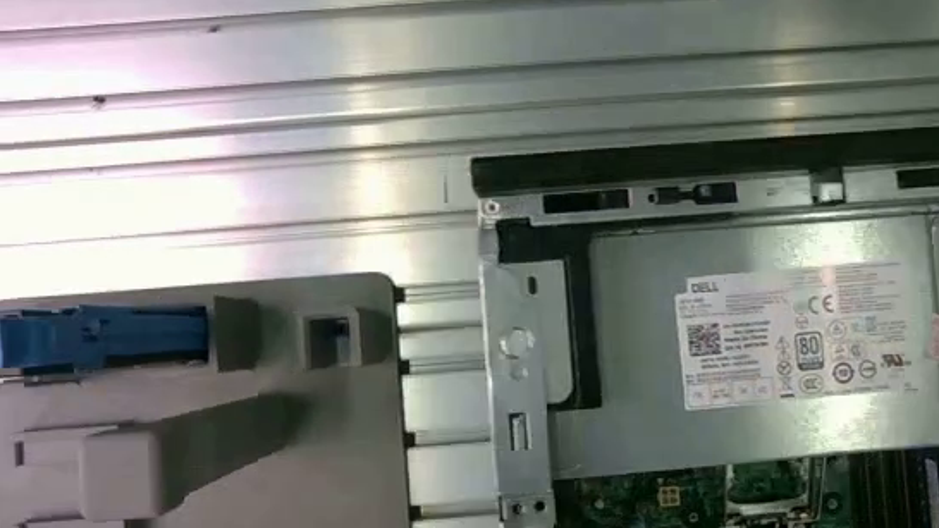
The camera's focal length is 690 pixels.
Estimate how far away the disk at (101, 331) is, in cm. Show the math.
Real size ≈ 2.3 cm
Endpoints: (100, 307), (104, 369)
Apparent size = √((104 - 100)² + (369 - 307)²) = 62 px
Depth = focal length × real size / apparent size = 690 × 2.3 / 62 = 25.6 cm
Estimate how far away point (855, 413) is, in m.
0.221
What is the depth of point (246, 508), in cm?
36.2
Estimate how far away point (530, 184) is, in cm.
21.0
